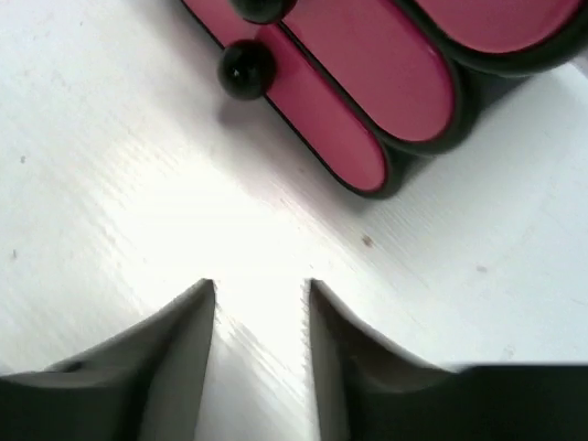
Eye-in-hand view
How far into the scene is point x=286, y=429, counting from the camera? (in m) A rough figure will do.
0.21m
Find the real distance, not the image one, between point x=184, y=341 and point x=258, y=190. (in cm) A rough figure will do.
15cm
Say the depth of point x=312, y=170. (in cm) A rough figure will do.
26cm
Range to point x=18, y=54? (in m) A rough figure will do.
0.24m
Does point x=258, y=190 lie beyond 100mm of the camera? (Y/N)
Y
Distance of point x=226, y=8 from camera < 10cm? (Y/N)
N
